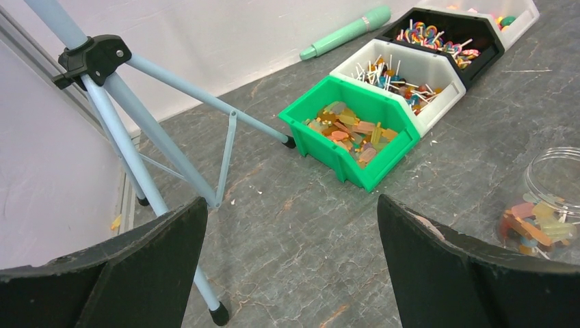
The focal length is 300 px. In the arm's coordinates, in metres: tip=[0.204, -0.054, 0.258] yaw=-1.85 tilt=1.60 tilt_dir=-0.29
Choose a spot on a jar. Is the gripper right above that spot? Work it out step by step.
Jar: pixel (540, 215)
Spot straight below the gripper: (352, 322)
Offset right in the picture ≈ 0.209 m
Offset up in the picture ≈ 0.072 m
Picture right, in the arm's axes = (cos(yaw), sin(yaw)) = (cos(-1.85), sin(-1.85)) = (-0.276, -0.961)
Picture up, in the arm's axes = (-sin(yaw), cos(yaw)) = (0.961, -0.276)
Move = offset right × picture right + offset up × picture up = 0.209 × (-0.276, -0.961) + 0.072 × (0.961, -0.276) = (0.012, -0.221) m
Goal = tip + move = (0.204, -0.054) + (0.012, -0.221) = (0.216, -0.275) m
Length of the move = √(0.012² + (-0.221)²) = 0.221 m
Lined up (within 0.02 m)? 0.221 ≥ 0.02, so no
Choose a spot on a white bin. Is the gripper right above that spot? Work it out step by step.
White bin: pixel (425, 67)
Spot straight below the gripper: (352, 322)
Offset right in the picture ≈ 0.175 m
Offset up in the picture ≈ 0.352 m
Picture right, in the arm's axes = (cos(yaw), sin(yaw)) = (cos(-1.85), sin(-1.85)) = (-0.276, -0.961)
Picture up, in the arm's axes = (-sin(yaw), cos(yaw)) = (0.961, -0.276)
Move = offset right × picture right + offset up × picture up = 0.175 × (-0.276, -0.961) + 0.352 × (0.961, -0.276) = (0.290, -0.265) m
Goal = tip + move = (0.204, -0.054) + (0.290, -0.265) = (0.494, -0.319) m
Length of the move = √(0.290² + (-0.265)²) = 0.393 m
Lined up (within 0.02 m)? 0.393 ≥ 0.02, so no
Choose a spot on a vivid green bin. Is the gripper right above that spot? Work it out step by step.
Vivid green bin: pixel (375, 108)
Spot straight below the gripper: (352, 322)
Offset right in the picture ≈ 0.081 m
Offset up in the picture ≈ 0.280 m
Picture right, in the arm's axes = (cos(yaw), sin(yaw)) = (cos(-1.85), sin(-1.85)) = (-0.276, -0.961)
Picture up, in the arm's axes = (-sin(yaw), cos(yaw)) = (0.961, -0.276)
Move = offset right × picture right + offset up × picture up = 0.081 × (-0.276, -0.961) + 0.280 × (0.961, -0.276) = (0.247, -0.155) m
Goal = tip + move = (0.204, -0.054) + (0.247, -0.155) = (0.451, -0.209) m
Length of the move = √(0.247² + (-0.155)²) = 0.292 m
Lined up (within 0.02 m)? 0.292 ≥ 0.02, so no
